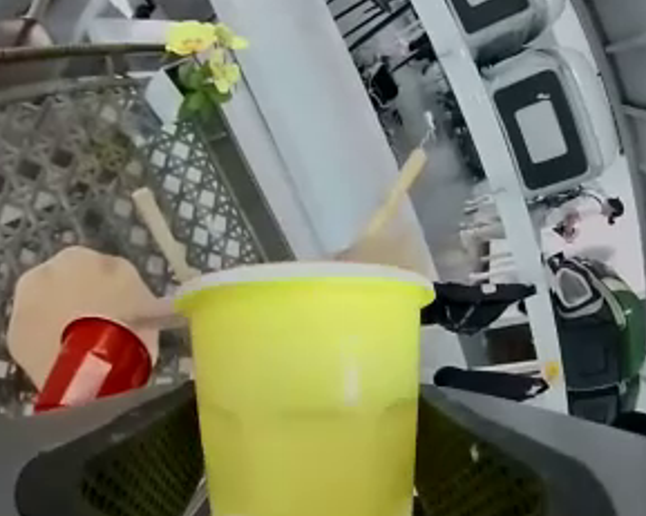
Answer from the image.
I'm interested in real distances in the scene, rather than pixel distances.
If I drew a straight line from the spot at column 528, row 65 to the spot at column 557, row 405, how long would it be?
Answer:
about 76.2 centimeters
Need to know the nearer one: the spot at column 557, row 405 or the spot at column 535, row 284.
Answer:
the spot at column 535, row 284
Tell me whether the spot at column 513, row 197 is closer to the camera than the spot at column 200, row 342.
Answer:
no
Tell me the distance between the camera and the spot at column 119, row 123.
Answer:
about 37.8 centimeters
